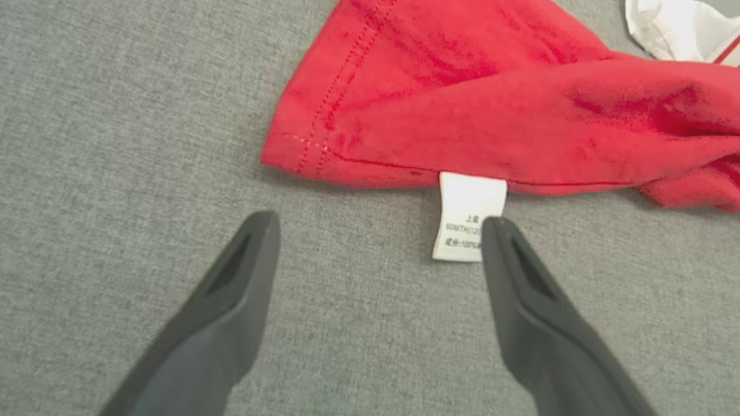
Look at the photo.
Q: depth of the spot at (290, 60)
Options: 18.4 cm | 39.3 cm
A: 18.4 cm
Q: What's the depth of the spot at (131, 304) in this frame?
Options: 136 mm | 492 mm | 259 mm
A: 136 mm
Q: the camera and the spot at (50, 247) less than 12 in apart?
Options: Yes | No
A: Yes
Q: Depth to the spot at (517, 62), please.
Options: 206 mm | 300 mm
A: 206 mm
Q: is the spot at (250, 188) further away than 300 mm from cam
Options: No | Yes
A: No
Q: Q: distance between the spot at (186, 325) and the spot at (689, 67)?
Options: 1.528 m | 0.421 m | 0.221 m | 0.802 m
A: 0.221 m
